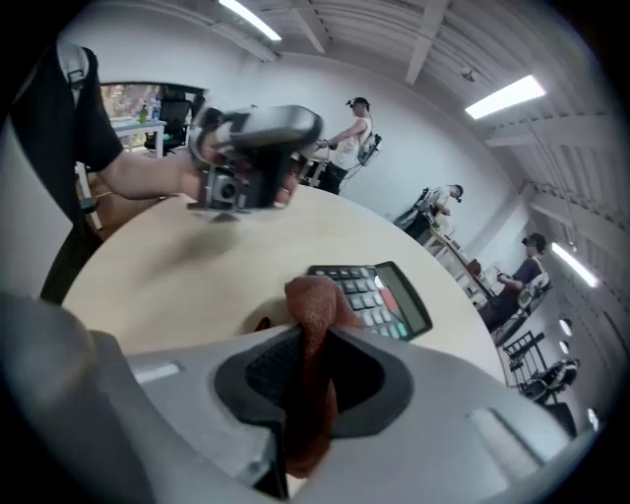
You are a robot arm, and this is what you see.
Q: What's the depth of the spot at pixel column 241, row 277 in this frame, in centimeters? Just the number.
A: 15.4
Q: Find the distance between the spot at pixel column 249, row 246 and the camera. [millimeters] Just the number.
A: 189
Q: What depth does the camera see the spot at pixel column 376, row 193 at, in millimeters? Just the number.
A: 2731
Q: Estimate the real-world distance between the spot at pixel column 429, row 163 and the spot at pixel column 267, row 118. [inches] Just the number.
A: 128.5
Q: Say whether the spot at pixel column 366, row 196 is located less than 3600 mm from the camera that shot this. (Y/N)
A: Y.
